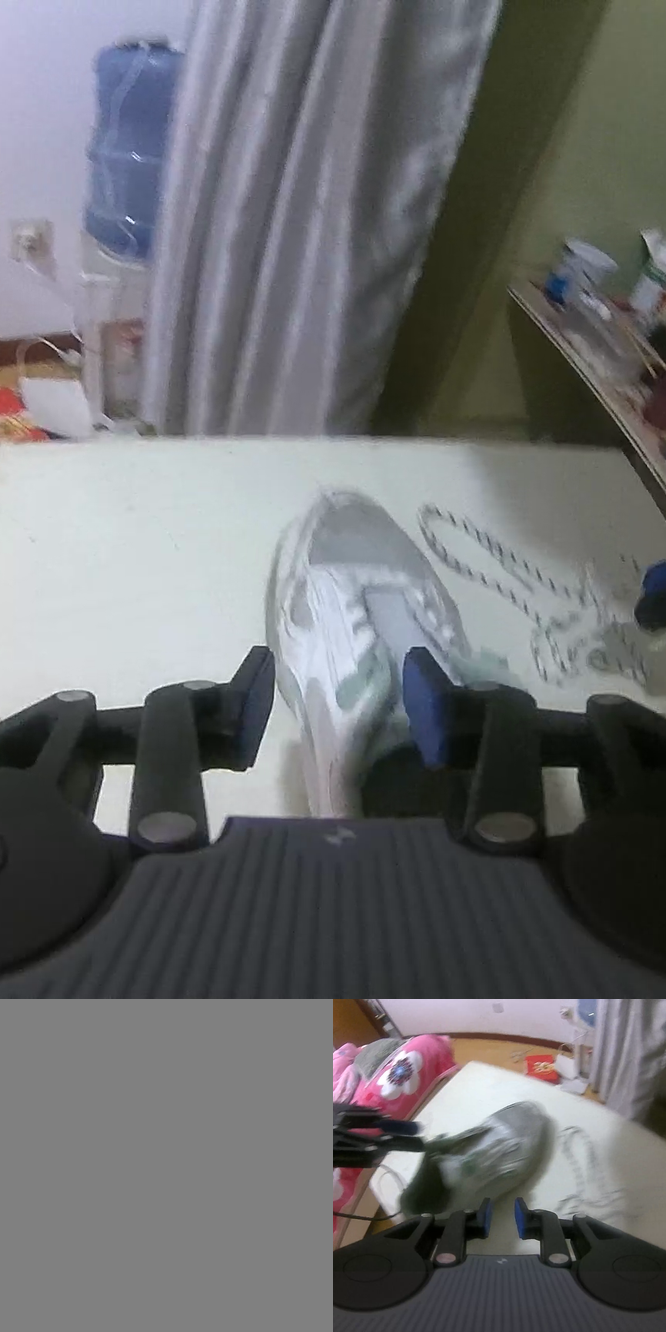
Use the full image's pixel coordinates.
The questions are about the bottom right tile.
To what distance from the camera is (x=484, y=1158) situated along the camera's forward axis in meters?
0.230

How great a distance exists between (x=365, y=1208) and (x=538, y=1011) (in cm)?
159.2

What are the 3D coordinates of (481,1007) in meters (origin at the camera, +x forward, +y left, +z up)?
(1.111, 0.147, 1.231)

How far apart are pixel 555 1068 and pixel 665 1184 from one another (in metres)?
1.039

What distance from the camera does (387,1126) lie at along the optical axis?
18.8cm

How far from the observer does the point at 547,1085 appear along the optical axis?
1.126 feet

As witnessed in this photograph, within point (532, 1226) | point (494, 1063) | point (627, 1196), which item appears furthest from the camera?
point (494, 1063)

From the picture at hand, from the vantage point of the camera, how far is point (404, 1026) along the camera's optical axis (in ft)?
5.822

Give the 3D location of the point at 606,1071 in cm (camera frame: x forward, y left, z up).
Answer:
(71.6, -50.4, 43.6)

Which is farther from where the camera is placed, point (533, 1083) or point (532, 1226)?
point (533, 1083)

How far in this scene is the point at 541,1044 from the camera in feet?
3.914

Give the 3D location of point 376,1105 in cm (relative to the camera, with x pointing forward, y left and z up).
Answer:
(66.3, 52.6, 25.1)

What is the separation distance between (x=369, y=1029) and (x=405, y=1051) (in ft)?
8.300

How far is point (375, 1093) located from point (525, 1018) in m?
1.099

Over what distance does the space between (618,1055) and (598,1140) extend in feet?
2.027

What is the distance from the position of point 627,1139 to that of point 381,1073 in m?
0.965

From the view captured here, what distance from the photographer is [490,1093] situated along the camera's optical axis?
37.2 cm

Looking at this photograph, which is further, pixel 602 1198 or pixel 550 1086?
pixel 550 1086

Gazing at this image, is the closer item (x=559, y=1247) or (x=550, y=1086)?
(x=559, y=1247)

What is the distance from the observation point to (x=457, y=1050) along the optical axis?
147.6cm

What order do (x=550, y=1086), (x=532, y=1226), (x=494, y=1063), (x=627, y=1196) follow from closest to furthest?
(x=532, y=1226) → (x=627, y=1196) → (x=550, y=1086) → (x=494, y=1063)

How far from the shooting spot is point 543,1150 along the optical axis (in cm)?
29.6

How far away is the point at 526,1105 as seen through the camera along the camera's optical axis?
0.280m
